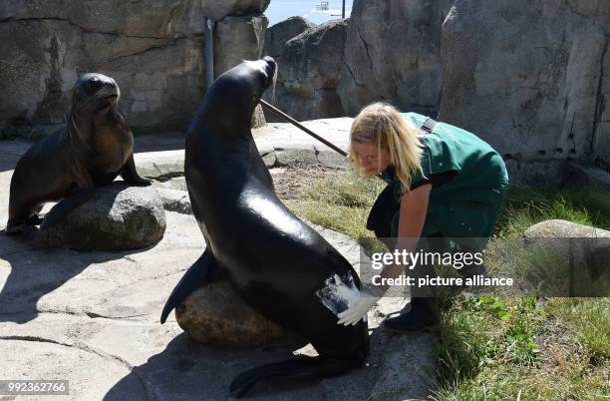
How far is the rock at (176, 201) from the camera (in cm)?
560.2
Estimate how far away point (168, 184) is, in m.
6.59
